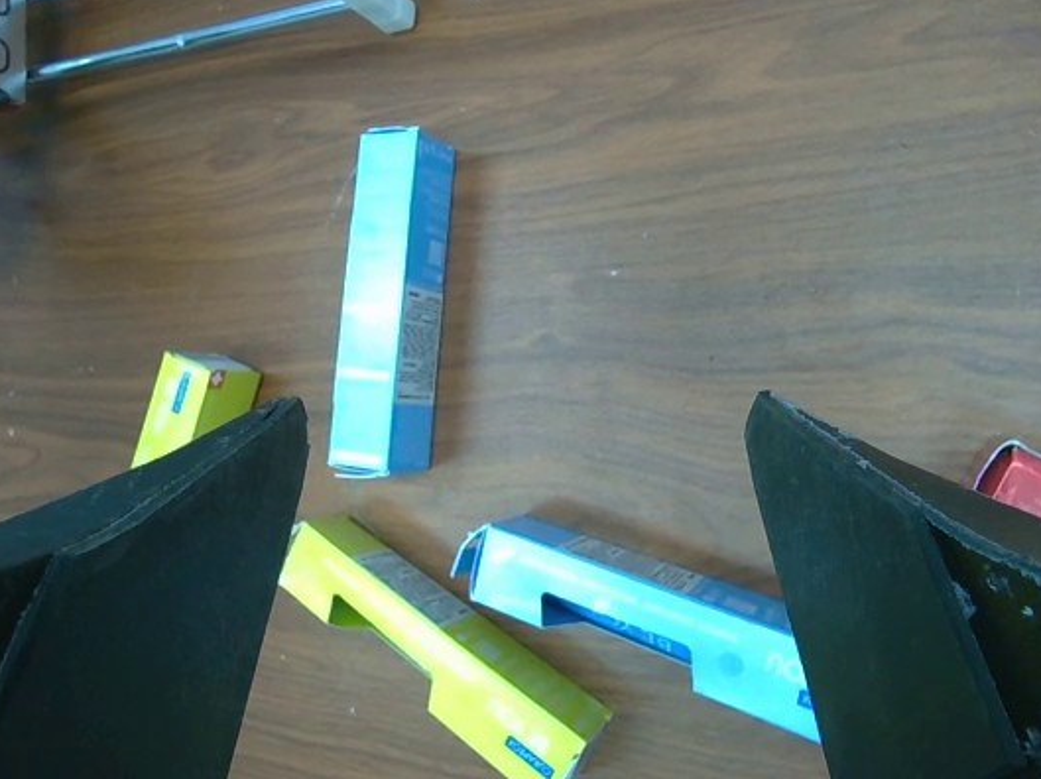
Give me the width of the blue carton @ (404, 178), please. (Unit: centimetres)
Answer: Roughly 4.6 centimetres
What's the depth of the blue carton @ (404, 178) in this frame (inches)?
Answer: Roughly 13.9 inches
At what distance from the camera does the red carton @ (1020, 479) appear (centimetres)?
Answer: Roughly 23.2 centimetres
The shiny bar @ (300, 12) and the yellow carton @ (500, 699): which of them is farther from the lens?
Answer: The shiny bar
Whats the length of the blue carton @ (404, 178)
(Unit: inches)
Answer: Roughly 6.3 inches
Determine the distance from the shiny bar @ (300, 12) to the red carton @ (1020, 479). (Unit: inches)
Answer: Roughly 15.2 inches
